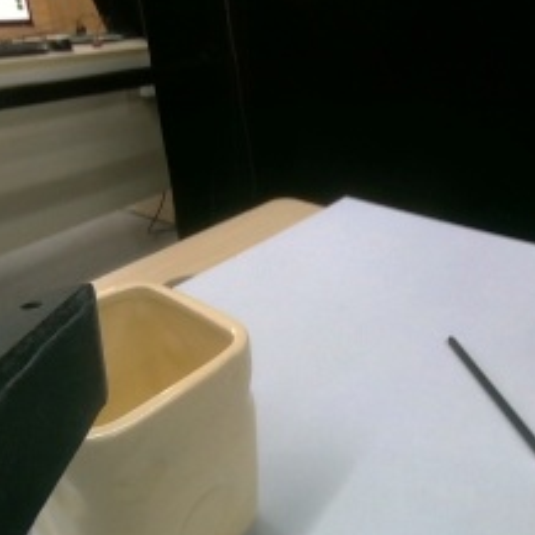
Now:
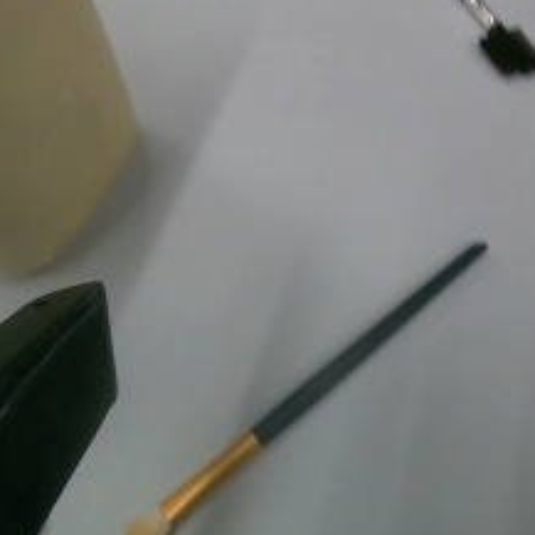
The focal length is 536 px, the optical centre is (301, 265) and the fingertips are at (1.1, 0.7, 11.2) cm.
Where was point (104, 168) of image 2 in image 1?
out of view
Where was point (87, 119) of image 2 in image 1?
[225, 498]
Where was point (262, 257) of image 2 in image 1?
out of view
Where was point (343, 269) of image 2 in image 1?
out of view
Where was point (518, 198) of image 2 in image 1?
out of view
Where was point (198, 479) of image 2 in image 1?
out of view
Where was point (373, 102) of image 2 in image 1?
[454, 530]
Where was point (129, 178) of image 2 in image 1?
out of view
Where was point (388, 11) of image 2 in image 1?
[471, 454]
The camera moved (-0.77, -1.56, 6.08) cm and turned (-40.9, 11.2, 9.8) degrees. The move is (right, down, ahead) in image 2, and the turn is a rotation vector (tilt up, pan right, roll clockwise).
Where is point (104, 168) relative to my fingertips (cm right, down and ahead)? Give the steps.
Same point in image 1: out of view, so can't triangulate
Depth by eye ~ 19.3 cm
Right of the camera = (x - centre x) * depth / focal length = (104 - 301) * 19.3 / 536 = -7.1 cm
Down from the camera = (y - centre y) * depth / focal length = (168 - 265) * 19.3 / 536 = -3.5 cm
From the fingertips = (right, down, depth) - fingertips = (-7.1, -3.5, 19.3) - (1.1, 0.7, 11.2) = (-8.2, -4.2, 8.1) cm
Between the fingers? no
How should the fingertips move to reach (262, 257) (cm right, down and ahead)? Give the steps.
Same point in image 1: out of view, so can't triangulate
Depth by eye ~ 20.0 cm
Right of the camera = (x - centre x) * depth / focal length = (262 - 301) * 20.0 / 536 = -1.5 cm
Down from the camera = (y - centre y) * depth / focal length = (257 - 265) * 20.0 / 536 = -0.3 cm
From the fingertips = (right, down, depth) - fingertips = (-1.5, -0.3, 20.0) - (1.1, 0.7, 11.2) = (-2.6, -1.0, 8.8) cm
Between the fingers? no
